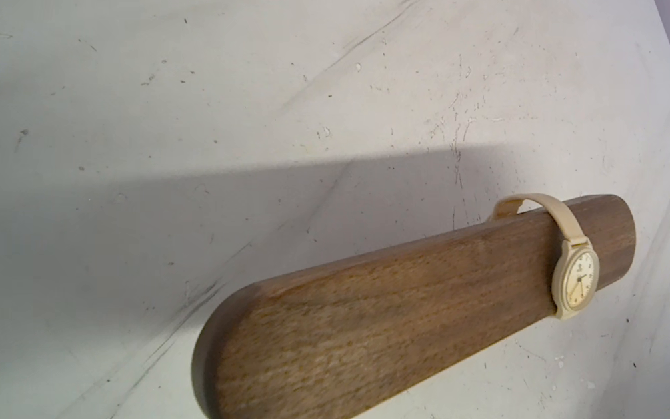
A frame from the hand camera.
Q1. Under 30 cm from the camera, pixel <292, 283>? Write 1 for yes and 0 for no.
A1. 1

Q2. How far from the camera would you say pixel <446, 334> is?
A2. 17.7 cm

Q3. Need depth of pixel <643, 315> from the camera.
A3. 37.3 cm

